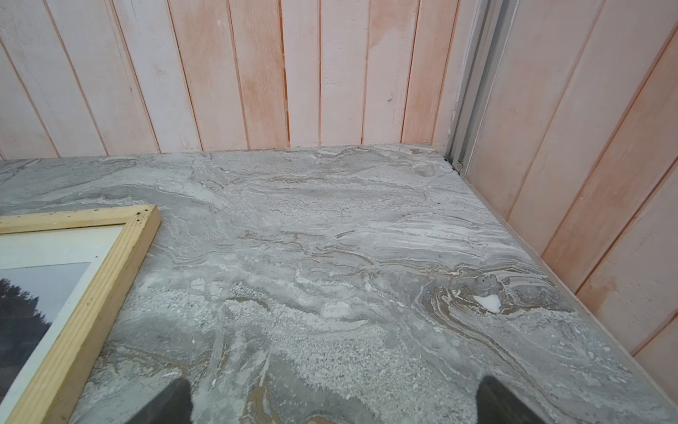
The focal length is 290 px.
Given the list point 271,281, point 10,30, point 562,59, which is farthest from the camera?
point 10,30

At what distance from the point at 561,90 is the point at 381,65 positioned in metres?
0.23

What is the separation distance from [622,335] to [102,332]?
45.2 cm

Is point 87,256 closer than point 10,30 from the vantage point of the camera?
Yes

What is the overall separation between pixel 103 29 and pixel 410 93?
16.63 inches

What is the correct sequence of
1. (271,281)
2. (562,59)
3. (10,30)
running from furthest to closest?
(10,30), (562,59), (271,281)

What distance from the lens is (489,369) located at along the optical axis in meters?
0.20

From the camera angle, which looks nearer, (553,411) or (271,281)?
(553,411)

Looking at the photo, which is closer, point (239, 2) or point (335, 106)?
point (239, 2)

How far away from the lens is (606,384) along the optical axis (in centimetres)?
19.9

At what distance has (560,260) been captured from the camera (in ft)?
1.13

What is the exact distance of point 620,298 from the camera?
28.3 centimetres

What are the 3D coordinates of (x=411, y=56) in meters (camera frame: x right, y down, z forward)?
(0.105, -0.212, 0.444)

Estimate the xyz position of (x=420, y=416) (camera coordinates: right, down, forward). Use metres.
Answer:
(0.051, 0.120, 0.179)

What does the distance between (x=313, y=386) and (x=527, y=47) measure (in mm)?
436

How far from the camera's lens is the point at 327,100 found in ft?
1.50

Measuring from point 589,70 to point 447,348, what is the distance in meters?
0.30

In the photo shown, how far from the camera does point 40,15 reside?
362 millimetres

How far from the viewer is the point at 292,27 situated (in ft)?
1.33

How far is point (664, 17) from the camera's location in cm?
24.9

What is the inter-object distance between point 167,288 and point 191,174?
0.20 m

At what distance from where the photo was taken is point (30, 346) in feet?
0.66

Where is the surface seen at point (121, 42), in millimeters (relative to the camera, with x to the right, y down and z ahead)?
(-284, -206, 387)
